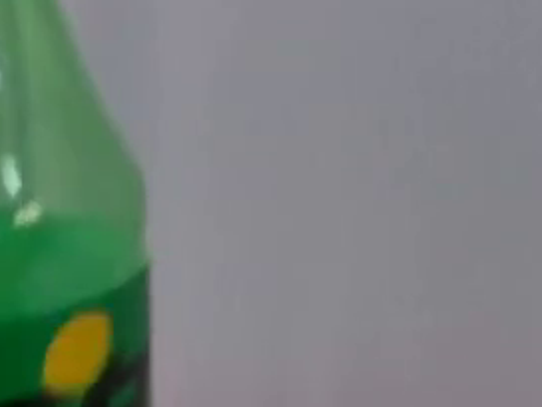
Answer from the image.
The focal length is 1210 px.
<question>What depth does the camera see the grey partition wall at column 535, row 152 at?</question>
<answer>Approximately 11.3in.</answer>
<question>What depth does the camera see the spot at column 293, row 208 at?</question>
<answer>Approximately 12.3in.</answer>
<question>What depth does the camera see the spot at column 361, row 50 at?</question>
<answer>Approximately 11.7in.</answer>
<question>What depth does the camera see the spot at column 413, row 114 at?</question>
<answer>Approximately 11.6in.</answer>
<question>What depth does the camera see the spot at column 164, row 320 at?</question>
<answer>Approximately 13.1in.</answer>
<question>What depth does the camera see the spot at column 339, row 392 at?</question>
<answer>Approximately 12.5in.</answer>
